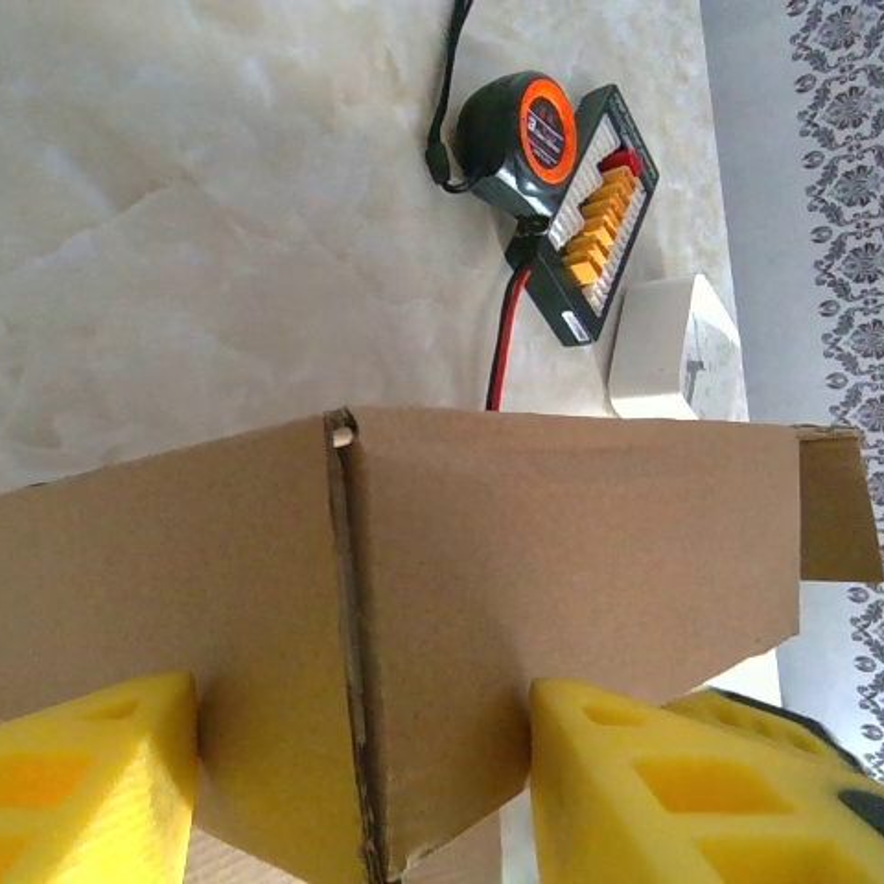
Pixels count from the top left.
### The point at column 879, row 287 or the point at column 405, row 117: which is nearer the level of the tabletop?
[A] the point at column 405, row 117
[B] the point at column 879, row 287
[A] the point at column 405, row 117

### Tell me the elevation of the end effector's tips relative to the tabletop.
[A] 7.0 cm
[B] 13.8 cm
[B] 13.8 cm

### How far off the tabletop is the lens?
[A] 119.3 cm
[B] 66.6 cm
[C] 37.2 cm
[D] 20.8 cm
[D] 20.8 cm

